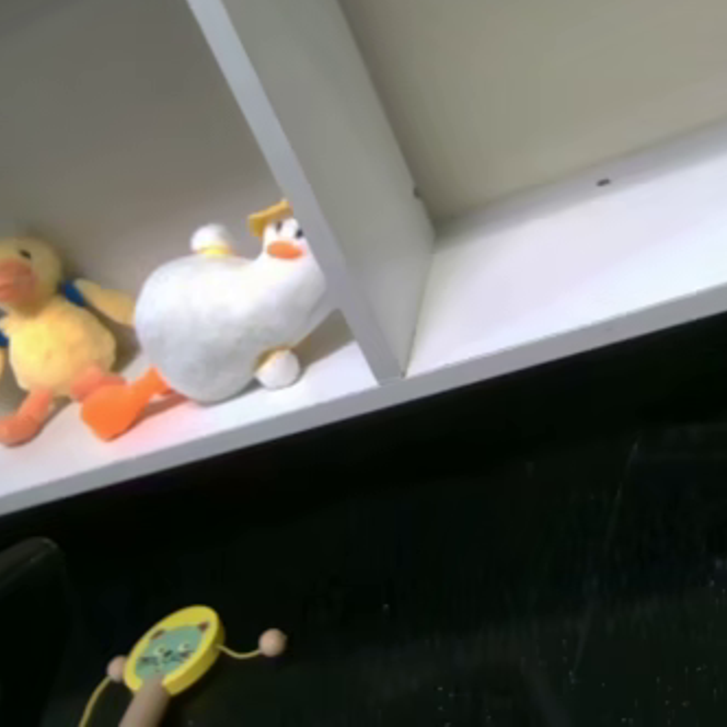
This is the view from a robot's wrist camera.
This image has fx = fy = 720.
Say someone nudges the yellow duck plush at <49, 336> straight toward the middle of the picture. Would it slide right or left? right
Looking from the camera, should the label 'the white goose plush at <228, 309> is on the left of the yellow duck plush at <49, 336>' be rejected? yes
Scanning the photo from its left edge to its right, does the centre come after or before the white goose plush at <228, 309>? after
